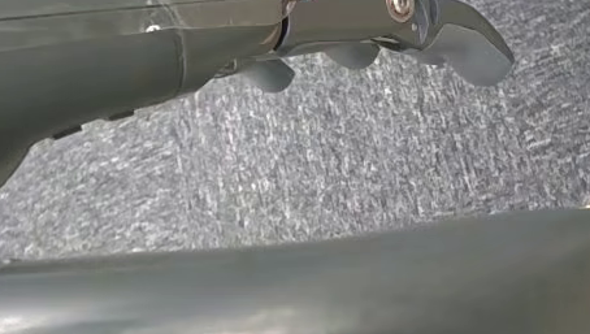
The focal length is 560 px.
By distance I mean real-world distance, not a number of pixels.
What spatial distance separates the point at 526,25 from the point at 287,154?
33.7cm

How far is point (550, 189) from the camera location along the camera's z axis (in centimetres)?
58.3

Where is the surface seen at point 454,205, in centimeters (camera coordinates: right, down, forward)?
(18.5, 4.5, 63.3)

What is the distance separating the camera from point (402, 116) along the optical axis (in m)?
0.690

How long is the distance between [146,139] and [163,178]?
0.245ft

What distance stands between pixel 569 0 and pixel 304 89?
1.124ft

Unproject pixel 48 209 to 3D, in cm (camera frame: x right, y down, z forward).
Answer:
(-41.1, 7.4, 98.2)

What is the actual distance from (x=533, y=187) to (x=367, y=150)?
20.8 centimetres

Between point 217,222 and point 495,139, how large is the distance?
394mm

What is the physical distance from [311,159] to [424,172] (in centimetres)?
15.6

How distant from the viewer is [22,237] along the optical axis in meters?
1.002

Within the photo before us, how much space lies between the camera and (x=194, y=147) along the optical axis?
847 millimetres

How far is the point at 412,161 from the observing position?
0.671m

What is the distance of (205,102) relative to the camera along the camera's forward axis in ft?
2.800

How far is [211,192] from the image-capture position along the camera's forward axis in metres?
0.813

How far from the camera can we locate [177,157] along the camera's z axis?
85.9 cm

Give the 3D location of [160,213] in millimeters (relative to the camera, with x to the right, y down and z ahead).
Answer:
(-197, 71, 855)

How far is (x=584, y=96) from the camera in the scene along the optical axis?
586 mm
